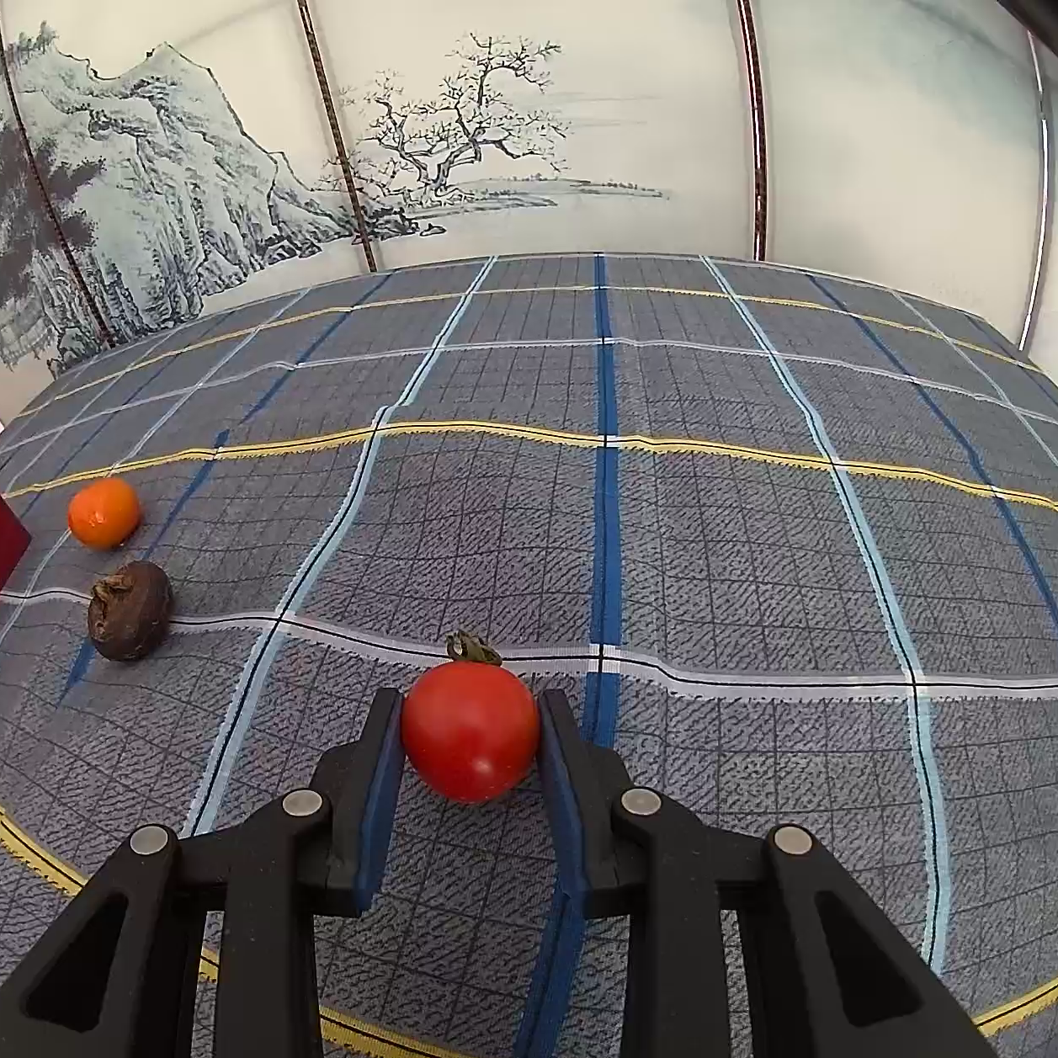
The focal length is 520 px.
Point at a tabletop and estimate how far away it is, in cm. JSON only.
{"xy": [725, 523], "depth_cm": 16.9}
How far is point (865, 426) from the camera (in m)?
0.196
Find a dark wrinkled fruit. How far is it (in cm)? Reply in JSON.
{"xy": [130, 611], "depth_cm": 16.5}
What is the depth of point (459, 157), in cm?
46.4
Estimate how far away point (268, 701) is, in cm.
15.1
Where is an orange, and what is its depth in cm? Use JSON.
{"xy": [104, 512], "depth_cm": 21.1}
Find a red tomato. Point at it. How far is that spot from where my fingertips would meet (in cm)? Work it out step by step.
Where the fingertips would meet: at (473, 714), depth ~ 12.9 cm
Red tomato: at (470, 731), depth ~ 10.3 cm
Ahead = object depth - fingertip depth = 10.3 - 12.9 = -2.6 cm
Right of the fingertips ~ -0.1 cm
Down from the fingertips ~ -0.4 cm
Total distance = sqrt(ahead**2 + right**2 + down**2) = sqrt((-2.6)**2 + (-0.1)**2 + (-0.4)**2) = 2.6 cm
